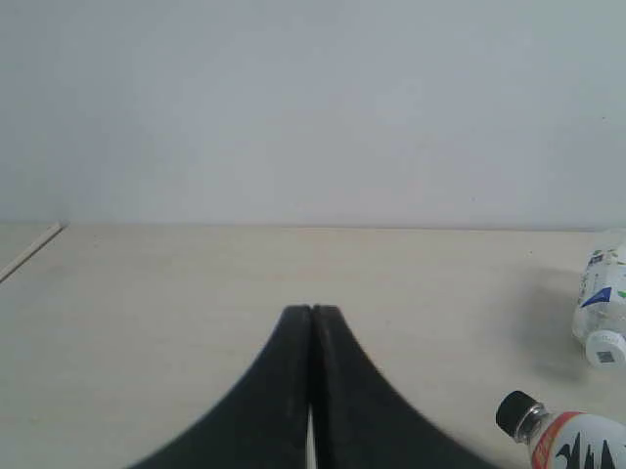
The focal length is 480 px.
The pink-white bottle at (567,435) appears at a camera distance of 295 mm.
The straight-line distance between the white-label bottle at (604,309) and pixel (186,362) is 375 mm.
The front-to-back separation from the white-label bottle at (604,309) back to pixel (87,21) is 152 mm.
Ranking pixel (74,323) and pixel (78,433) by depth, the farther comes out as pixel (74,323).
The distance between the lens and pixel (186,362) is 439 mm.
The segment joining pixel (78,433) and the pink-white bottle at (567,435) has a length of 341 mm.
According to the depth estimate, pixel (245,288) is 550 mm from the camera.
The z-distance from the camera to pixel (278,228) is 700 mm.
